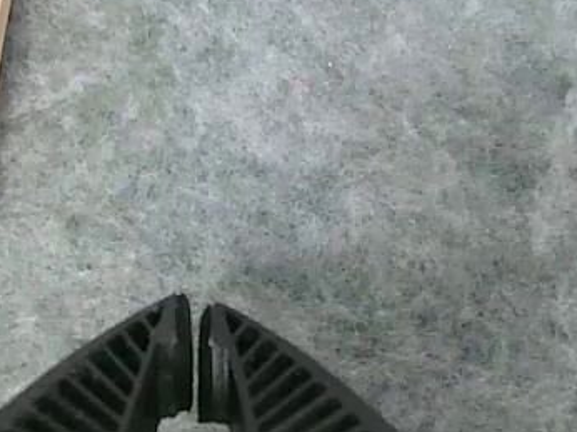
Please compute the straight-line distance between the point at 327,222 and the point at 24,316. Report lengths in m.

0.068 meters

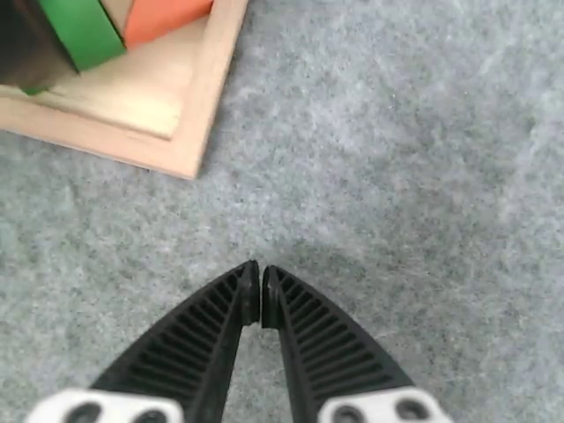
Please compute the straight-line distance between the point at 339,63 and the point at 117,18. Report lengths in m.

0.081 meters

